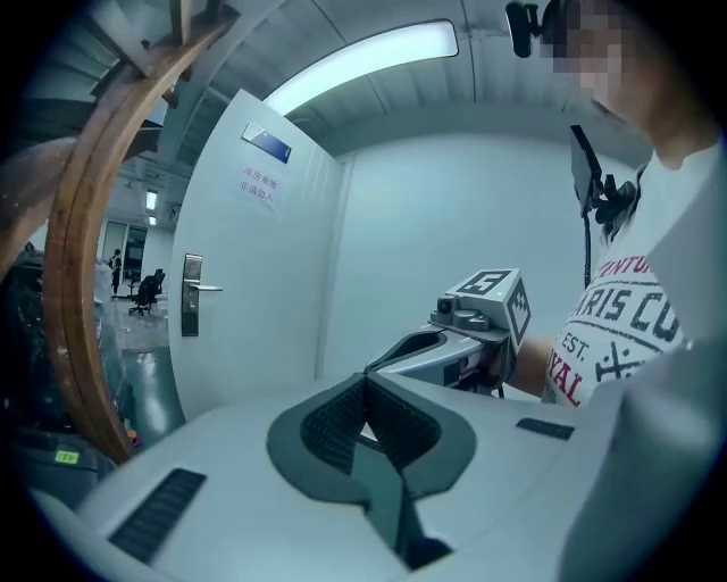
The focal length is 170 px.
Query: Depth check: which is nearer the camera, the spot at <314, 277> or the spot at <442, 317>?
Result: spot at <442, 317>
Query: Depth check: which is nearer the camera, the spot at <416, 149> or the spot at <333, 141>?
Result: spot at <416, 149>
Query: Depth check: which is nearer the camera, the spot at <477, 233> or the spot at <424, 188>?
Result: spot at <477, 233>
Query: What's the camera depth reading for the spot at <456, 157>? Give it in centimetres. Just the number.
Result: 82.0
Query: If you measured straight from the spot at <424, 188> to the spot at <442, 317> with a ruler, what would you get? Give it in centimetres. Just the number.
Result: 101.1
